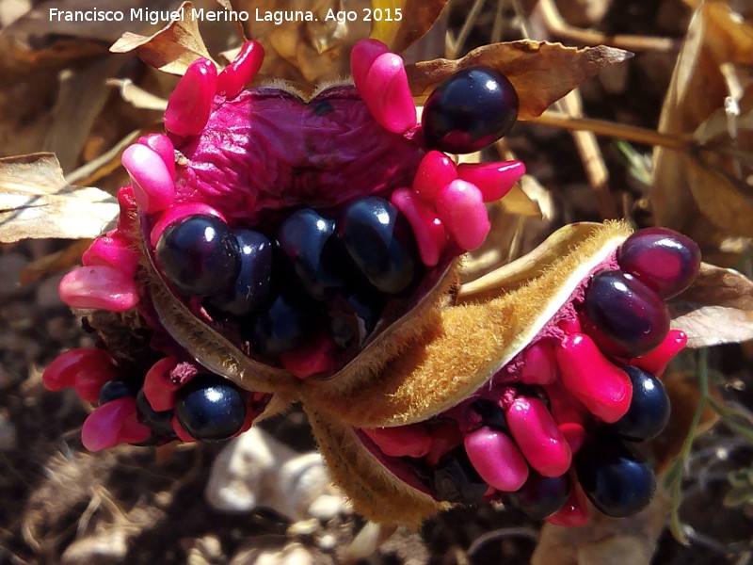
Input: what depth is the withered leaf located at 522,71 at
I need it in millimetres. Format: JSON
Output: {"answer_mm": 107}
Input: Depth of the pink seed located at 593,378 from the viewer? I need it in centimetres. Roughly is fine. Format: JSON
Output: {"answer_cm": 10}
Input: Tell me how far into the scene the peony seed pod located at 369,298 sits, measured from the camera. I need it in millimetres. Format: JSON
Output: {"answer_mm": 103}
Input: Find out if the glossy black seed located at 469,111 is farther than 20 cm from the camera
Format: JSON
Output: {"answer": false}
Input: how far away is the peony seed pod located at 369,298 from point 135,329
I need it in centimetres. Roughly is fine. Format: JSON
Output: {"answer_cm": 2}
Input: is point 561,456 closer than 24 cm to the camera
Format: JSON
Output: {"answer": true}
